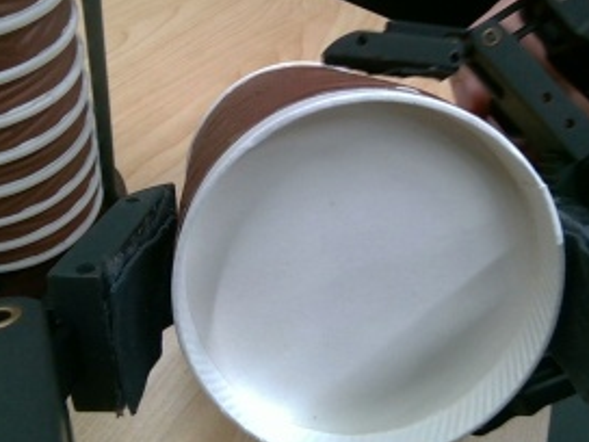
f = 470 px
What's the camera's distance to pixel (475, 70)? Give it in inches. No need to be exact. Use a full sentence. Pixel (475, 70) is at a depth of 6 inches.
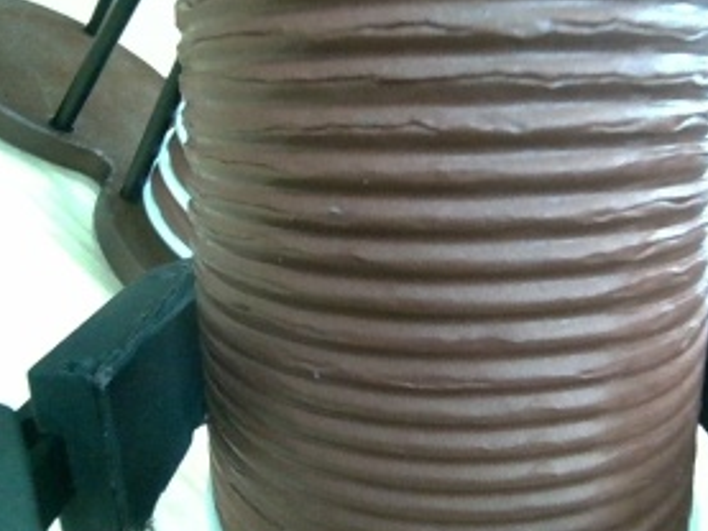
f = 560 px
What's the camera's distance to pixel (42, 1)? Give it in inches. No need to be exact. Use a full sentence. Pixel (42, 1) is at a depth of 11 inches.
